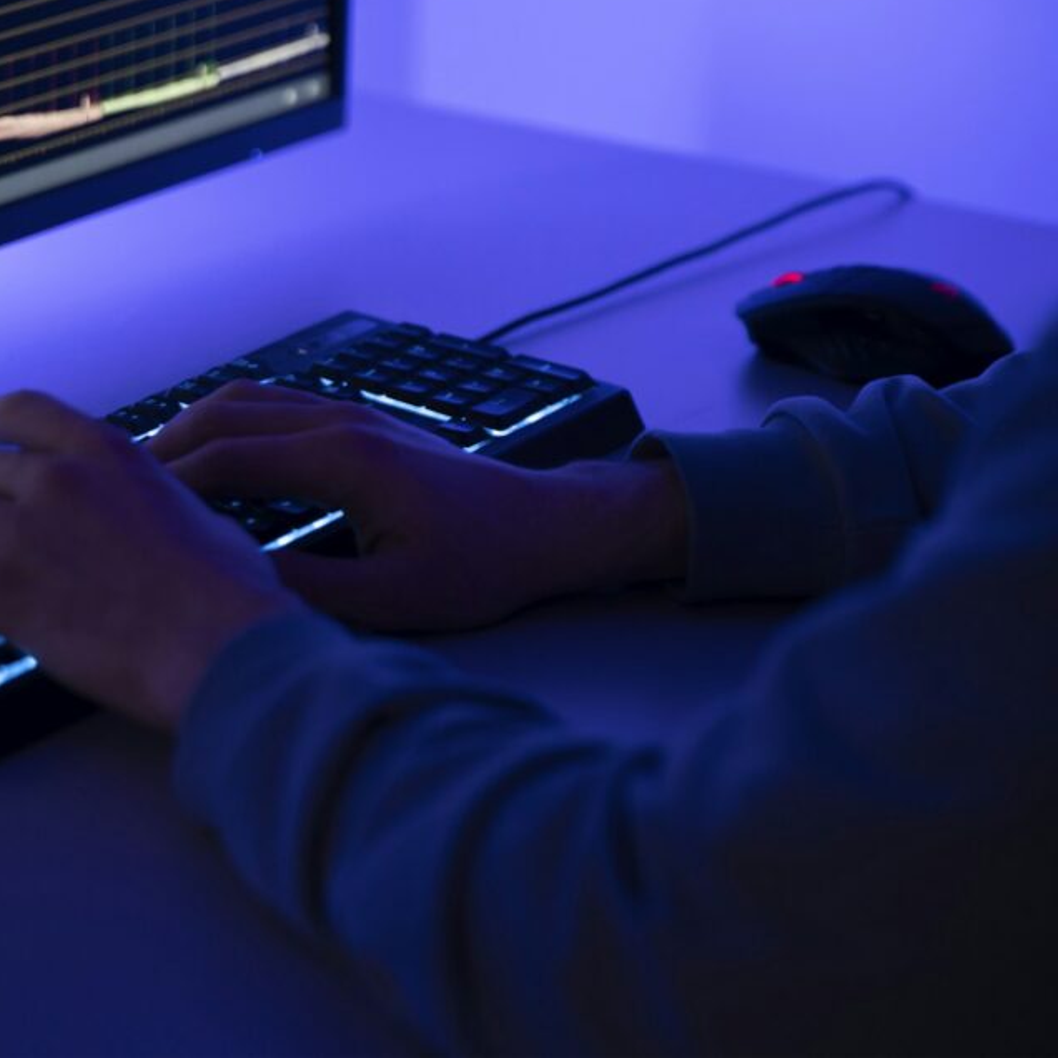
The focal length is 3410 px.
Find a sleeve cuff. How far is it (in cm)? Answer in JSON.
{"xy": [754, 513], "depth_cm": 127.4}
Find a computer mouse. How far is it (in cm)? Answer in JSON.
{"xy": [874, 325], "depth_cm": 148.3}
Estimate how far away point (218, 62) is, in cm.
161.4
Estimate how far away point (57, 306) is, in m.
1.595
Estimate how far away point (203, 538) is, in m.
1.126
